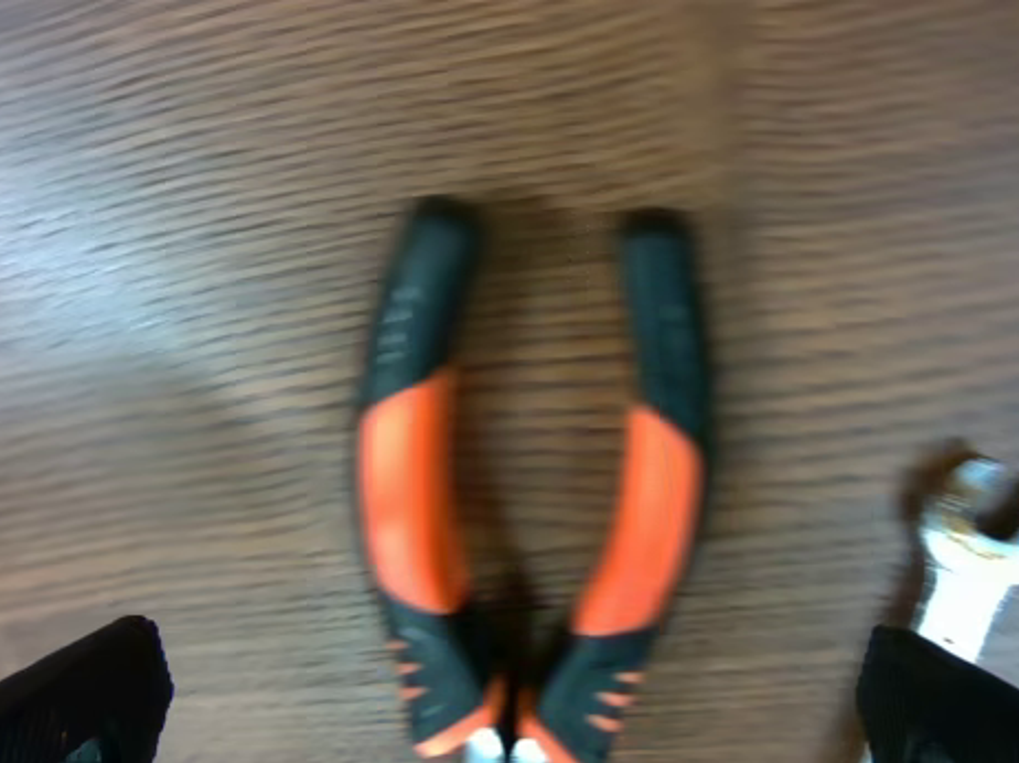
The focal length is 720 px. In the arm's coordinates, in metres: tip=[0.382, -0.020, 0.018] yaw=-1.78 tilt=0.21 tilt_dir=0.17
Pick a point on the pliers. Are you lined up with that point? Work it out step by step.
Pliers: at (640, 530)
Where the gripper would land: (525, 551)
Offset right in the picture ≈ 0.018 m
Offset up in the picture ≈ 0.012 m
Picture right, in the arm's axes = (cos(yaw), sin(yaw)) = (cos(-1.78), sin(-1.78)) = (-0.208, -0.978)
Picture up, in the arm's axes = (-sin(yaw), cos(yaw)) = (0.978, -0.208)
Move = offset right × picture right + offset up × picture up = 0.018 × (-0.208, -0.978) + 0.012 × (0.978, -0.208) = (0.008, -0.020) m
Goal = tip + move = (0.382, -0.020) + (0.008, -0.020) = (0.390, -0.040) m
Distance to move = √(0.008² + (-0.020)²) = 0.022 m
Lined up (within 0.02 m)? 0.022 ≥ 0.02, so no
